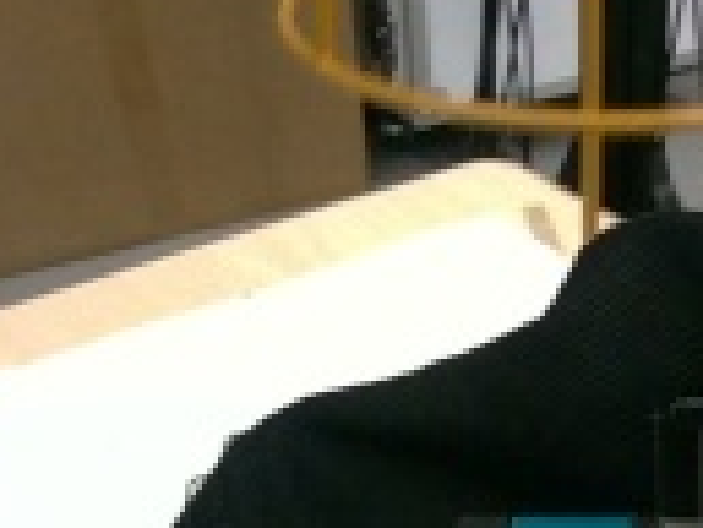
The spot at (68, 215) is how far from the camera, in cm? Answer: Around 199.3 cm.
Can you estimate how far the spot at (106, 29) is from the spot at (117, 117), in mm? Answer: About 133 mm, straight-line.
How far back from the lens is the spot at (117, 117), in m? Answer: Approximately 1.959 m.
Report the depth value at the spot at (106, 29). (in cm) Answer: The camera is 189.5 cm from the spot at (106, 29).
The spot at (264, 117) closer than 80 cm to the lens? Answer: No
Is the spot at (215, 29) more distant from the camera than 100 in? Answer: No
